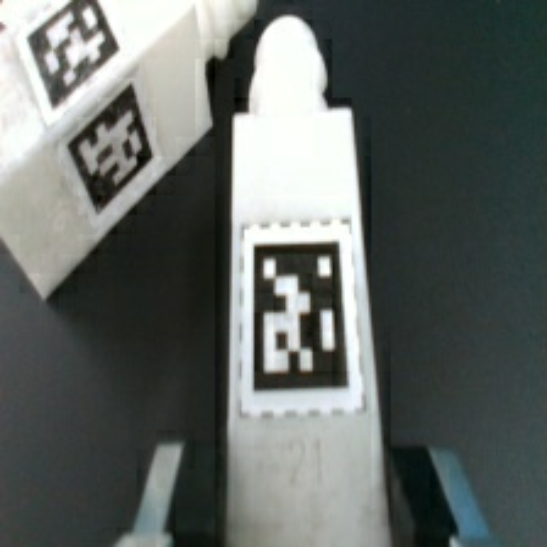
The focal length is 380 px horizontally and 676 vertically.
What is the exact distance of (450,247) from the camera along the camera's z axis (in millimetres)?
124

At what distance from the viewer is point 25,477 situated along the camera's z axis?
4.19 inches

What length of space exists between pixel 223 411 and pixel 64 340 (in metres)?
0.050

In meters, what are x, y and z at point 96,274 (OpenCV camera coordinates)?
(-0.057, 0.001, 0.123)

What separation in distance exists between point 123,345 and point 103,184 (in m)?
0.028

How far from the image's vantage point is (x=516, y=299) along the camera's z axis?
0.388ft

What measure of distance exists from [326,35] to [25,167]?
0.343 ft

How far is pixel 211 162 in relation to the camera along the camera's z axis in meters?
0.135

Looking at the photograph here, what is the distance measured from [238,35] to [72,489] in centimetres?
10.5

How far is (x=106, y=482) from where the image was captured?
106mm

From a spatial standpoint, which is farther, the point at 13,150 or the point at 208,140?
the point at 208,140

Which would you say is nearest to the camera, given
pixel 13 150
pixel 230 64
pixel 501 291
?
pixel 13 150

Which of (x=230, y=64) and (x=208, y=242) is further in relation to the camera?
(x=230, y=64)

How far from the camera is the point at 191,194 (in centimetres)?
13.1

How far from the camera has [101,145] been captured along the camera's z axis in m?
0.112

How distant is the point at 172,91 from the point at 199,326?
42mm

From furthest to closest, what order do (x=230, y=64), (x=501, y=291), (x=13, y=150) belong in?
(x=230, y=64)
(x=501, y=291)
(x=13, y=150)

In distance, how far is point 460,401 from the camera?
110 mm

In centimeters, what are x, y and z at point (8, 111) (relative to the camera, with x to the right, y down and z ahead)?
(-7.1, -2.4, 10.2)

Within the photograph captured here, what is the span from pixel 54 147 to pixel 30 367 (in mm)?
39

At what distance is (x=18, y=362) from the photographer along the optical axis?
0.115 m

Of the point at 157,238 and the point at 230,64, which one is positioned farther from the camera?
the point at 230,64

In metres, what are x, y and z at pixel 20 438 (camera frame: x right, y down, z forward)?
(-0.073, 0.027, 0.109)
